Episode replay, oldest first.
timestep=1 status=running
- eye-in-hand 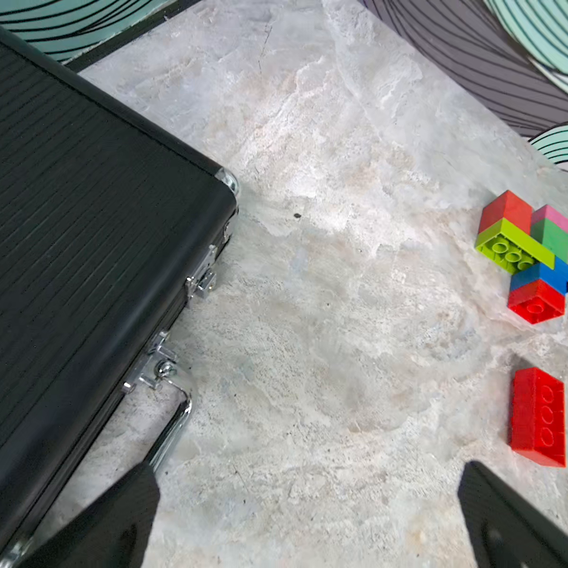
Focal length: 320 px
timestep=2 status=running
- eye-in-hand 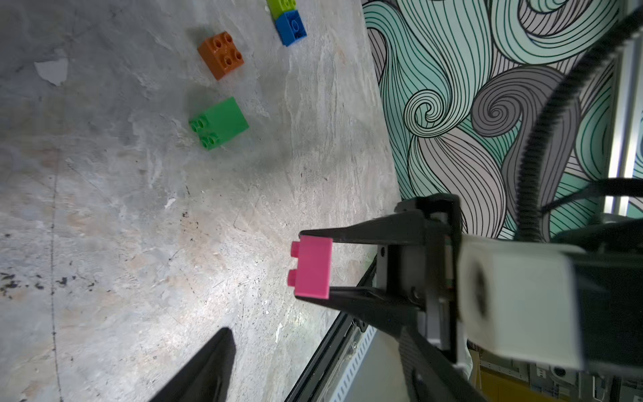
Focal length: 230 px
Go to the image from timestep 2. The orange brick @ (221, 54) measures 1.5in across.
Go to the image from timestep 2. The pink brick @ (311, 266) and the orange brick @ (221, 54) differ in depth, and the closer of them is the pink brick.
